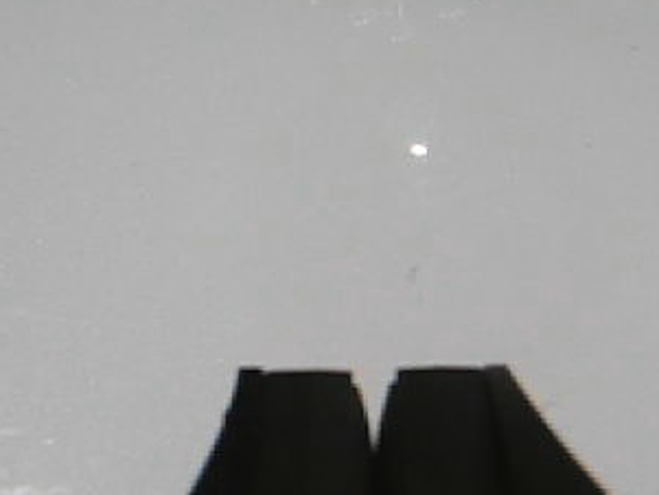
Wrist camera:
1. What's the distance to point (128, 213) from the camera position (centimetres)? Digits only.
36.7
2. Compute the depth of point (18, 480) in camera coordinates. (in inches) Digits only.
11.2
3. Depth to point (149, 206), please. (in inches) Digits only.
14.6
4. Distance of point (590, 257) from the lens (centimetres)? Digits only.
36.3
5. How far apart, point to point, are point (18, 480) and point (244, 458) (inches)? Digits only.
8.0
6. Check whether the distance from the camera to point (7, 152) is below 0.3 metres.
No
